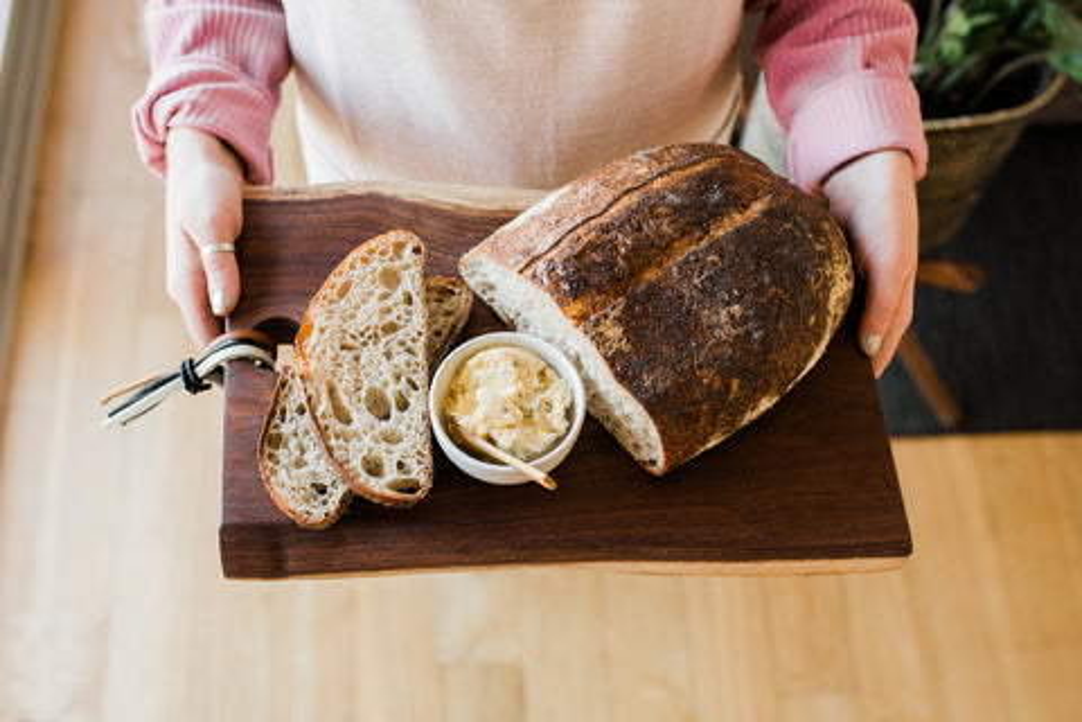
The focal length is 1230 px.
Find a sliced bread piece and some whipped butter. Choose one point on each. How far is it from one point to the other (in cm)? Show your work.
Sliced bread piece: pixel (373, 371), depth ≈ 66.3 cm
Whipped butter: pixel (510, 402), depth ≈ 62.8 cm
Difference across the image ≈ 7.6 cm
Depth difference = 66.3 − 62.8 = 3.5 cm
Straight-line distance = √(difference across the image² + depth difference²) = √(7.6² + 3.5²) = 8.4 cm
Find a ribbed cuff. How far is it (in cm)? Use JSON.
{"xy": [210, 116], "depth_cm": 70.1}
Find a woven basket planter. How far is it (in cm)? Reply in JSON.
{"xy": [968, 163], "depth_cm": 95.8}
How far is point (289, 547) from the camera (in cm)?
65.6
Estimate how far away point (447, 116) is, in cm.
72.5
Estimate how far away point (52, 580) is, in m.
1.066
